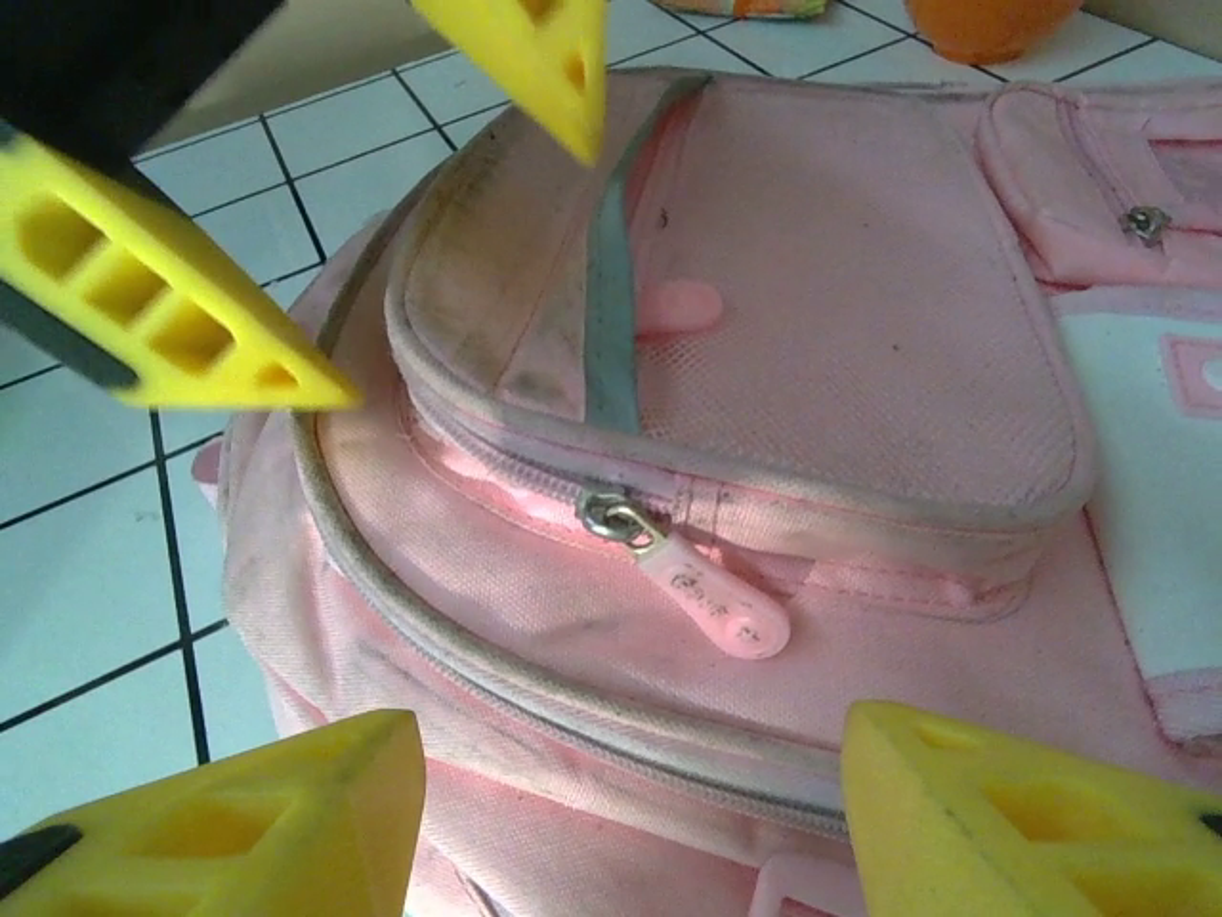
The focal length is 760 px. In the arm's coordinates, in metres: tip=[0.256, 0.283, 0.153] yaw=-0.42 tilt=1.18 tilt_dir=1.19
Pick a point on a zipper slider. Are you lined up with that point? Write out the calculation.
Zipper slider: pixel (732, 612)
Going straight down, the gripper lands at: (657, 884)
Gap right in the picture ≈ 0.017 m
Gap up in the picture ≈ 0.035 m
Picture right, in the arm's axes = (cos(yaw), sin(yaw)) = (cos(-0.42), sin(-0.42)) = (0.913, -0.408)
Picture up, in the arm's axes = (-sin(yaw), cos(yaw)) = (0.408, 0.913)
Move = gap right × picture right + gap up × picture up = 0.017 × (0.913, -0.408) + 0.035 × (0.408, 0.913) = (0.030, 0.025) m
Target = tip + move = (0.256, 0.283) + (0.030, 0.025) = (0.286, 0.308) m
Distance to move = √(0.030² + 0.025²) = 0.039 m
Lined up (within 0.02 m)? 0.039 ≥ 0.02, so no
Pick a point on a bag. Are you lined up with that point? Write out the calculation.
Bag: pixel (715, 457)
Going straight down, the gripper lands at: (657, 884)
Gap right in the picture ≈ 0.016 m
Gap up in the picture ≈ 0.051 m
Picture right, in the arm's axes = (cos(yaw), sin(yaw)) = (cos(-0.42), sin(-0.42)) = (0.913, -0.408)
Picture up, in the arm's axes = (-sin(yaw), cos(yaw)) = (0.408, 0.913)
Move = gap right × picture right + gap up × picture up = 0.016 × (0.913, -0.408) + 0.051 × (0.408, 0.913) = (0.035, 0.040) m
Target = tip + move = (0.256, 0.283) + (0.035, 0.040) = (0.291, 0.323) m
Distance to move = √(0.035² + 0.040²) = 0.053 m
Lined up (within 0.02 m)? 0.053 ≥ 0.02, so no
